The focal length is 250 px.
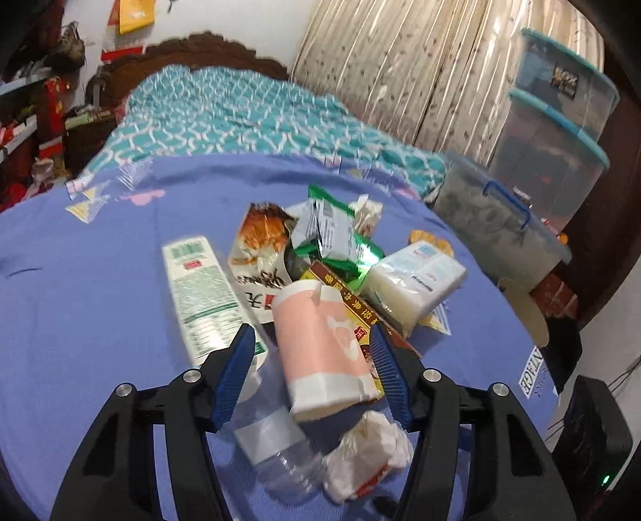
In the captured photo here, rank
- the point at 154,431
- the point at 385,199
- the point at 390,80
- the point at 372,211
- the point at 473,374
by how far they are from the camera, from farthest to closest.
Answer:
the point at 390,80 → the point at 385,199 → the point at 372,211 → the point at 473,374 → the point at 154,431

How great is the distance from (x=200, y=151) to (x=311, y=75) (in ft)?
6.064

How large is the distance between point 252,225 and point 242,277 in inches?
2.18

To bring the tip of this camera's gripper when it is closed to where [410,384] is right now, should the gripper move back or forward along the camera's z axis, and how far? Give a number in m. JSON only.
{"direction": "back", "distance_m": 0.060}

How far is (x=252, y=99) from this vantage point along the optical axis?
1.404 meters

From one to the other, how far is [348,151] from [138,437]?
881 mm

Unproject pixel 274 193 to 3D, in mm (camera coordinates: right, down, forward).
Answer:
(-72, -135, 422)

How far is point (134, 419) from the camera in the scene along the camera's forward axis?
4.9 centimetres

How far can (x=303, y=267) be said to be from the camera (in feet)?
0.732

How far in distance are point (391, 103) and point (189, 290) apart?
1.689 metres

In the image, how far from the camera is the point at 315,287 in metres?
0.162

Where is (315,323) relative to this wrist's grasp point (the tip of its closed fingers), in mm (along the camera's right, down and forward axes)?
(1, -3, 13)

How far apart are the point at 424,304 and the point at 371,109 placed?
171.4cm

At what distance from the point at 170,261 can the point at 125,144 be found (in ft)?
2.049

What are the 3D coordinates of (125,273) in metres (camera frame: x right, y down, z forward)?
(-0.207, 0.004, 0.212)

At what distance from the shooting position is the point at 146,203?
0.996 ft

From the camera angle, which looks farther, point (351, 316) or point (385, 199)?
point (385, 199)

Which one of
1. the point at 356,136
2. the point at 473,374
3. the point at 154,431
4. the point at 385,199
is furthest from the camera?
the point at 356,136

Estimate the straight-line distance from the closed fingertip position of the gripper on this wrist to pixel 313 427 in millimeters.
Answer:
96

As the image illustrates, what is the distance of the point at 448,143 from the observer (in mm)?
1112

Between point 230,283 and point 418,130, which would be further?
point 418,130

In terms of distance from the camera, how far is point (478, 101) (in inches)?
33.56

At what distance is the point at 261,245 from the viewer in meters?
0.239

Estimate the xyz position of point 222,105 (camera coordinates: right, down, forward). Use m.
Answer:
(-0.498, -0.891, 1.055)

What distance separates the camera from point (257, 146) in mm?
625

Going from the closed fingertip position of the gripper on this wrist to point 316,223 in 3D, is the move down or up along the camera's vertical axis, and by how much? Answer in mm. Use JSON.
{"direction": "up", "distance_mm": 80}

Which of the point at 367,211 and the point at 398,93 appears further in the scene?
the point at 398,93
